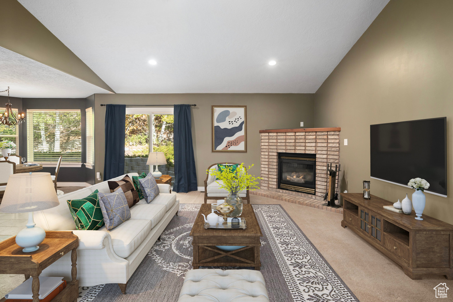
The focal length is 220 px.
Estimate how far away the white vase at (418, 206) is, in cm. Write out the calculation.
Edges: (418, 189), (418, 219)
True span ≈ 31.4 cm
Span in the image = 219 − 189 = 30 px
Distance from the camera = focal length × true span ÷ span in the image = 220 × 31.4 ÷ 30 = 230.3 cm
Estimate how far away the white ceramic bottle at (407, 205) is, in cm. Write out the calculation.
Edges: (406, 194), (408, 214)
True span ≈ 23.1 cm
Span in the image = √((408 − 406)² + (214 − 194)²) = 20 px
Distance from the camera = focal length × true span ÷ span in the image = 220 × 23.1 ÷ 20 = 254.1 cm
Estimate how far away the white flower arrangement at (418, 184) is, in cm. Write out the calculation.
Edges: (409, 181), (429, 187)
True span ≈ 22.1 cm
Span in the image = √((429 − 409)² + (187 − 181)²) = 21 px
Distance from the camera = focal length × true span ÷ span in the image = 220 × 22.1 ÷ 21 = 231.5 cm
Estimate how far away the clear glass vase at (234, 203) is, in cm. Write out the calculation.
Edges: (234, 194), (234, 217)
True span ≈ 27.9 cm
Span in the image = 217 − 194 = 23 px
Distance from the camera = focal length × true span ÷ span in the image = 220 × 27.9 ÷ 23 = 266.9 cm
